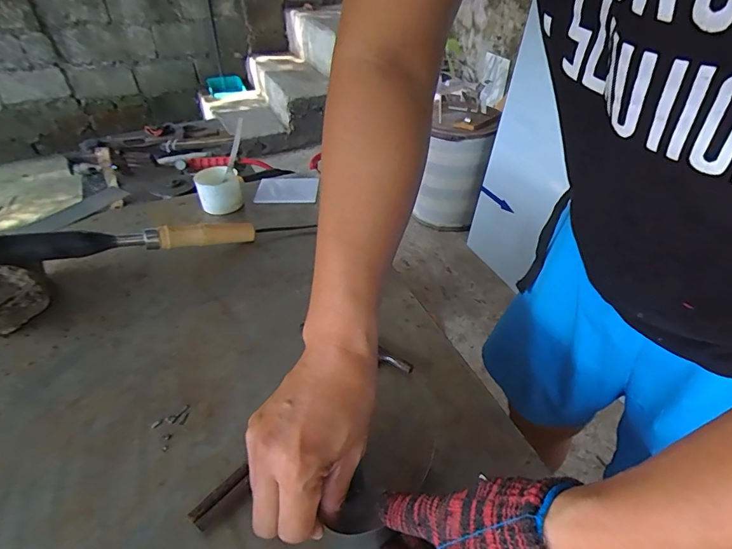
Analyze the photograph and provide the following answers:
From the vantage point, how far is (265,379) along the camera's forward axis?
0.452 meters

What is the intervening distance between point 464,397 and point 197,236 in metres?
0.400

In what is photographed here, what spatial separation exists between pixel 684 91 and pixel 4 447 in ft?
1.856

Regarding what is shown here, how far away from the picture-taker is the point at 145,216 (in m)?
0.689

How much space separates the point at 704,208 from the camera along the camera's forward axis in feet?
0.712

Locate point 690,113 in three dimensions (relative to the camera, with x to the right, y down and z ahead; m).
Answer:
(0.151, -0.075, 0.195)

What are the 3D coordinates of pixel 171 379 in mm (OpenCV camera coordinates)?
(-196, 106, 457)

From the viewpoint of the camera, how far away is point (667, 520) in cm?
18.8

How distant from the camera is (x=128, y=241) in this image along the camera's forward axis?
0.561 meters

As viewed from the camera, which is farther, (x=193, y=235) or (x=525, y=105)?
(x=525, y=105)

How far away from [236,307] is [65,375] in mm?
178

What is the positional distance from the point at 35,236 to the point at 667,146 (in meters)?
0.589

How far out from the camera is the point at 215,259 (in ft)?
1.989

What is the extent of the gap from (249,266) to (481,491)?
43.7cm

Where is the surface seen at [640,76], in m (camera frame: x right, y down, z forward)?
(0.130, -0.094, 0.200)

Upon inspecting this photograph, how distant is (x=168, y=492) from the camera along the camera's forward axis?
369mm

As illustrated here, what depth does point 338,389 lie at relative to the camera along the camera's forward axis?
298mm

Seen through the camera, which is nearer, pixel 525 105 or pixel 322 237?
pixel 322 237

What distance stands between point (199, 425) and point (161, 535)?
0.094m

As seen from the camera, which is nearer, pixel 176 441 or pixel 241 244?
pixel 176 441

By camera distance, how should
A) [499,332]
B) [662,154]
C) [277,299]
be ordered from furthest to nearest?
[499,332] > [277,299] > [662,154]

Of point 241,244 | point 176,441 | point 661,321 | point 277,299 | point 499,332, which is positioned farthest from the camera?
point 499,332

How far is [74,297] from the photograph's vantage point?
56.1 cm
